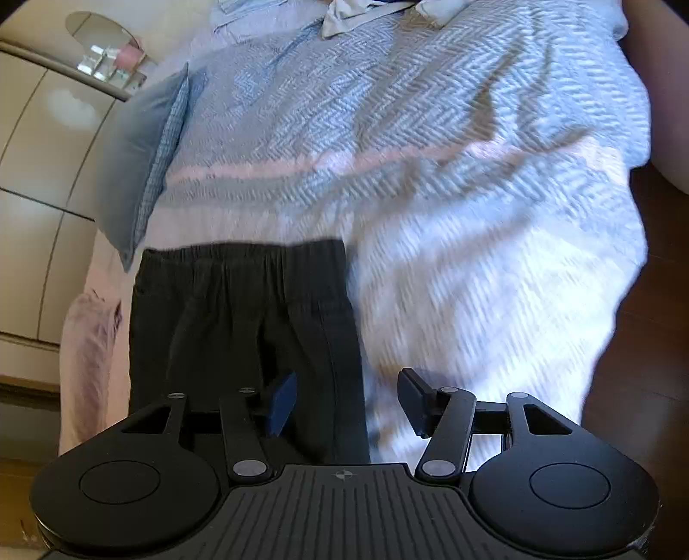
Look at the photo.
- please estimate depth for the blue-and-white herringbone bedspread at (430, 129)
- 19.9 cm
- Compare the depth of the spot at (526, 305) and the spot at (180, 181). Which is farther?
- the spot at (180, 181)
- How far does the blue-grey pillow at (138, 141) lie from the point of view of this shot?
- 50.7 cm
